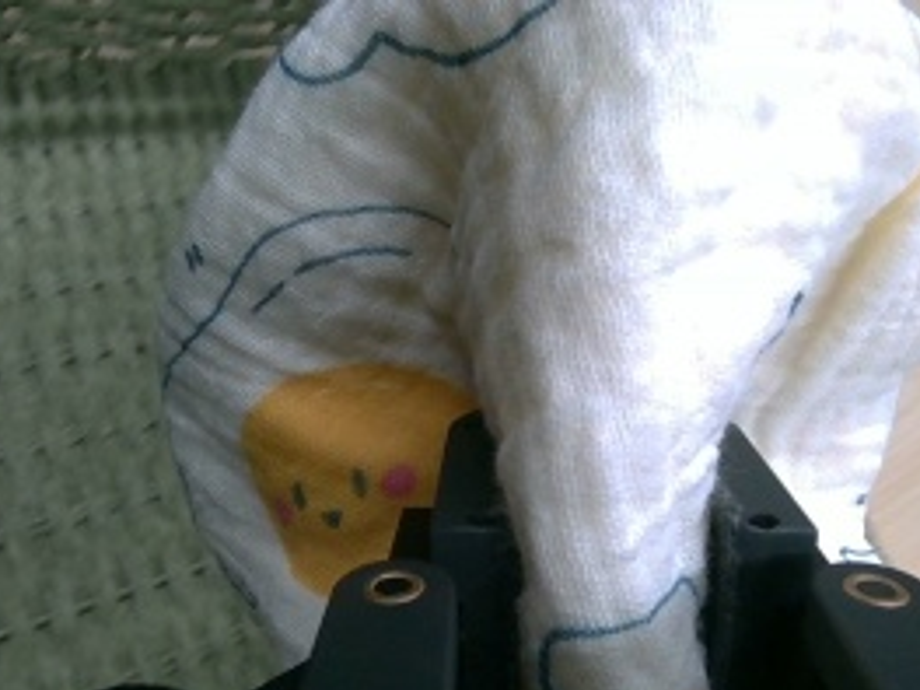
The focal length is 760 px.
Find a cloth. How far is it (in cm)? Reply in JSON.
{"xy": [599, 218], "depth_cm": 7.4}
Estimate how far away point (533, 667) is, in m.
0.080
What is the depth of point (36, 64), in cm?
26.4
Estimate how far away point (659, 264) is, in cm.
7.6
